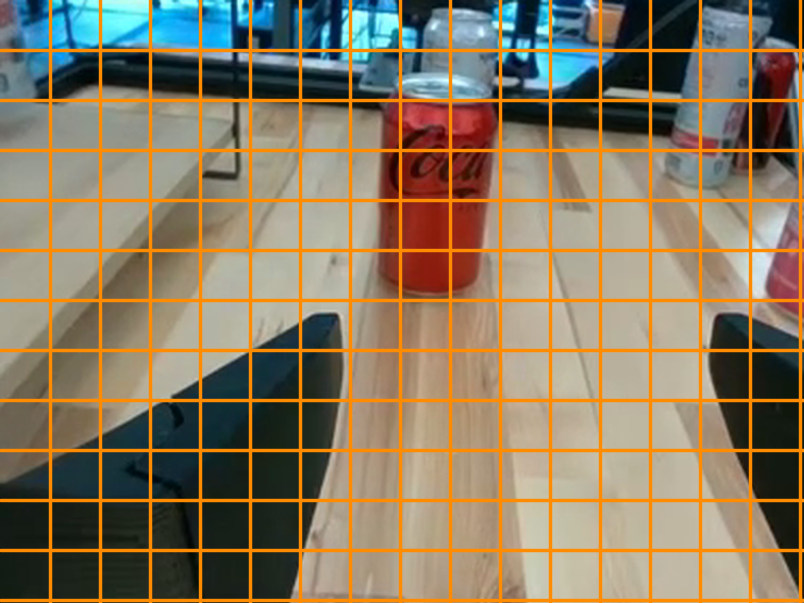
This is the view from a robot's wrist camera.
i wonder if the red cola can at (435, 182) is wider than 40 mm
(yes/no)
yes
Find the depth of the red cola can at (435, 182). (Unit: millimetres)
about 375 mm
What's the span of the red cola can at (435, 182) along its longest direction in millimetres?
about 127 mm
